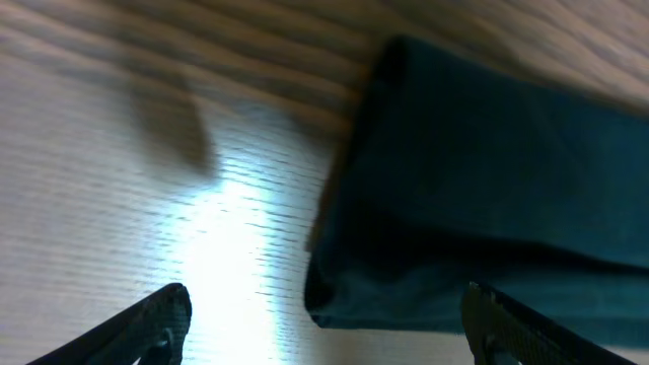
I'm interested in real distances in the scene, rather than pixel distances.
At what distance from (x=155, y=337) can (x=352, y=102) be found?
0.328 feet

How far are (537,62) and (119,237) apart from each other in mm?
189

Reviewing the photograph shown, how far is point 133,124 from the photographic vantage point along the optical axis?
11.8 cm

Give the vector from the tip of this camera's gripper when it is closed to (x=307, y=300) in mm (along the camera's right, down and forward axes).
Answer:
(-9, 24, 66)

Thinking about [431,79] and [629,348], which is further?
[629,348]

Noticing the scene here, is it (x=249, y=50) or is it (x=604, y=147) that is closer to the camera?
(x=249, y=50)

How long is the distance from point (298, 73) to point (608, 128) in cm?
15.0

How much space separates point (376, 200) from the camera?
0.148 metres

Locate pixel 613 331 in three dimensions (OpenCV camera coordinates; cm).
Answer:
(18.7, 9.7, 21.4)

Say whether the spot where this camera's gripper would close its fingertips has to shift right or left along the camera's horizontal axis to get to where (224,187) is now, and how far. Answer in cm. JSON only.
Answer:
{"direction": "left", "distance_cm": 4.1}

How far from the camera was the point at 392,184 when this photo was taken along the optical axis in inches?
5.72

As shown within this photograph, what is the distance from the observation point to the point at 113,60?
11.0cm

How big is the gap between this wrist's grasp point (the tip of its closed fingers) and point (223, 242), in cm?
6.5

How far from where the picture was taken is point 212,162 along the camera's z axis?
12.9 centimetres

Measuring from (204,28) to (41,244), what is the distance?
0.347 ft

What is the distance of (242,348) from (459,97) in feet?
0.515

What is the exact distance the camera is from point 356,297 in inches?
6.32

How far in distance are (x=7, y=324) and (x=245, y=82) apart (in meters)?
0.143

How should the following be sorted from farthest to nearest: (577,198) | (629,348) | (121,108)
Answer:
(629,348) > (577,198) > (121,108)

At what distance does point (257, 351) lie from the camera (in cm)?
16.9

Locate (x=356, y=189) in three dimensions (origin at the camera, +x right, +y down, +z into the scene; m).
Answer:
(0.013, 0.003, 0.144)

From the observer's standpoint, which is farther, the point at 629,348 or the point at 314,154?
the point at 629,348

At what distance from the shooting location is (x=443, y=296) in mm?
173

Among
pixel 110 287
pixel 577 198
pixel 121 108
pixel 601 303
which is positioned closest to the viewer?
pixel 121 108

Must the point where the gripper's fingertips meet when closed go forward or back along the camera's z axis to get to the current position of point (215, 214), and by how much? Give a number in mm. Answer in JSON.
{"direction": "forward", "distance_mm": 42}

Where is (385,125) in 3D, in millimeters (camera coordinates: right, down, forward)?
(24, -23, 134)

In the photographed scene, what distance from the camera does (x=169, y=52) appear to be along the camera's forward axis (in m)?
0.112
